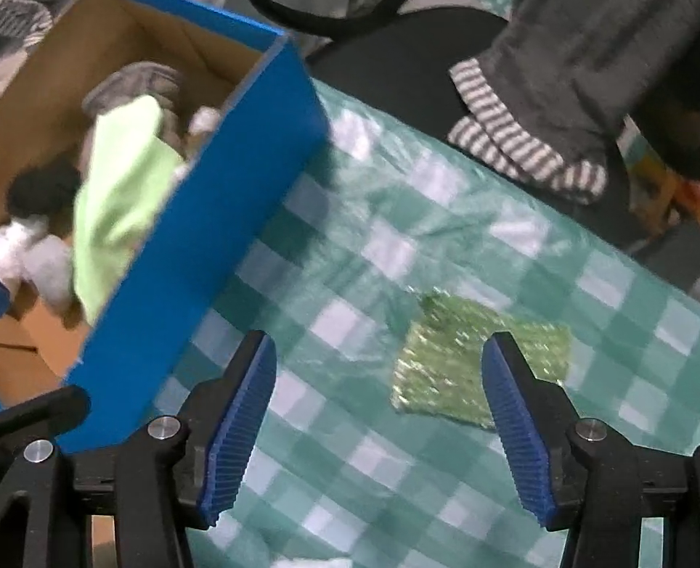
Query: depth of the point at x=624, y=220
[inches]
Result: About 19.3 in
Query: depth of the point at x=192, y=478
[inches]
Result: About 2.9 in
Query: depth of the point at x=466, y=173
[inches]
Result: About 11.7 in
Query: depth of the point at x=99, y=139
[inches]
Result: About 10.9 in
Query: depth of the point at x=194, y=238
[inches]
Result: About 9.6 in
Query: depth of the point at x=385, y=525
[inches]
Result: About 10.6 in
